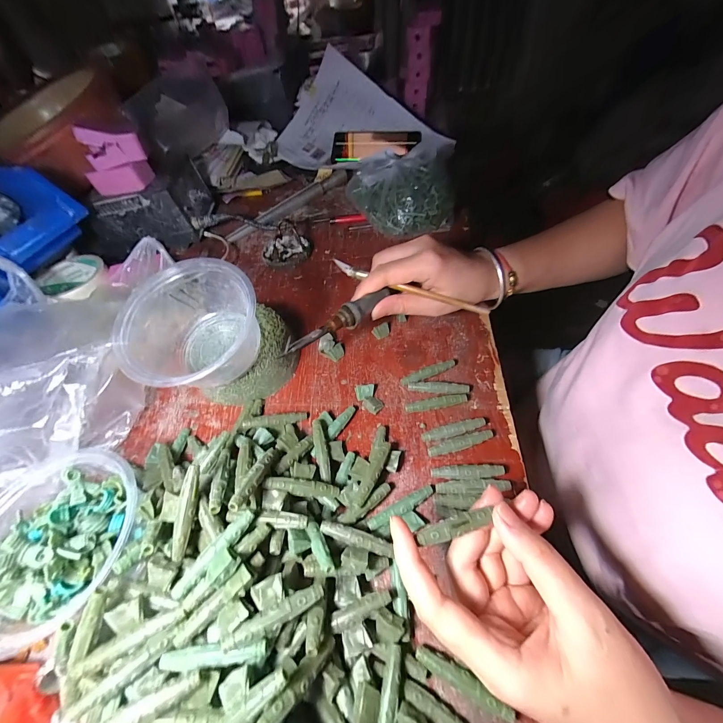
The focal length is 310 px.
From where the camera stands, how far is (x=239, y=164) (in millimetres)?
612

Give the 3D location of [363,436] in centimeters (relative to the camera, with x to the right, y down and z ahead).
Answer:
(0.2, 6.8, 28.6)

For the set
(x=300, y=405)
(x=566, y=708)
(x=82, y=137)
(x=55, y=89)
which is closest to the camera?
(x=566, y=708)

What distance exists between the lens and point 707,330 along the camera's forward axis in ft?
0.584

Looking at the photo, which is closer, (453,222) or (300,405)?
(300,405)

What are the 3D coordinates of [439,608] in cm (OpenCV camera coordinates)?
(4.0, 12.8, 16.2)

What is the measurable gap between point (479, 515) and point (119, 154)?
0.565 m

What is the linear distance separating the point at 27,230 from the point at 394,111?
23.45 inches

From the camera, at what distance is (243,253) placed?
478mm

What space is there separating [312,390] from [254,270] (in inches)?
9.19

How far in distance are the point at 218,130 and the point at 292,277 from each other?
1.114 ft

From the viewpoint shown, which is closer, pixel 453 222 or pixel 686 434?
pixel 686 434

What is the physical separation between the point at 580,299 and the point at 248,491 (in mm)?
541

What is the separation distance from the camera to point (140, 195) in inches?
16.81

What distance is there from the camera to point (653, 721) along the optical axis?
13.4 cm

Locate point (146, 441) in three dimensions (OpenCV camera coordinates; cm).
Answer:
(-20.9, 7.8, 30.5)

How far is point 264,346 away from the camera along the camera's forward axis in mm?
305

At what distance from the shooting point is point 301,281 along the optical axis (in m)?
0.424

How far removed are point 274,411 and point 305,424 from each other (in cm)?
3.6

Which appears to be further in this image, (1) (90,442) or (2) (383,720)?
(1) (90,442)

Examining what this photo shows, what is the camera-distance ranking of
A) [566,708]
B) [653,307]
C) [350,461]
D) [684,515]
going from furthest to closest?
1. [350,461]
2. [653,307]
3. [684,515]
4. [566,708]

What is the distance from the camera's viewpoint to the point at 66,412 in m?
0.250

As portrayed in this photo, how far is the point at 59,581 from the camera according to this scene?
0.646 feet
